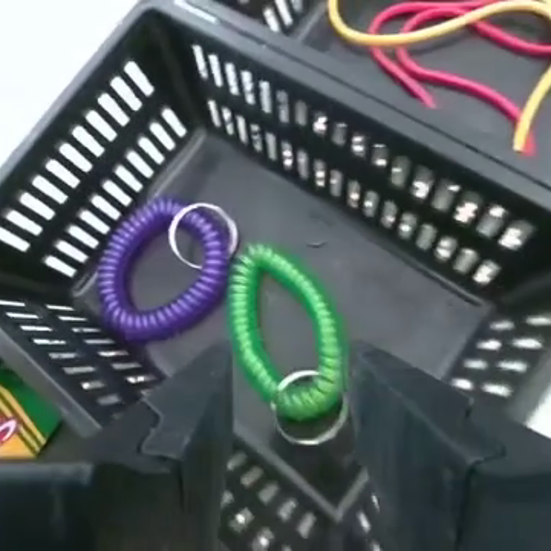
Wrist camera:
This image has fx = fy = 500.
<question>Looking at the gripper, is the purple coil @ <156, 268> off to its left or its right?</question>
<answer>left</answer>
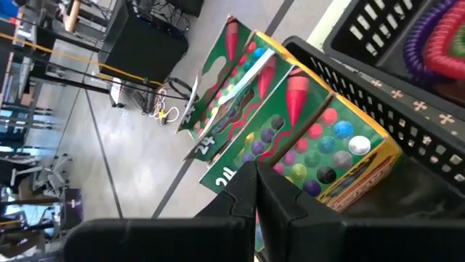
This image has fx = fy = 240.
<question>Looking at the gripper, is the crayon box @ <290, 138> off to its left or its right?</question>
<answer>right</answer>
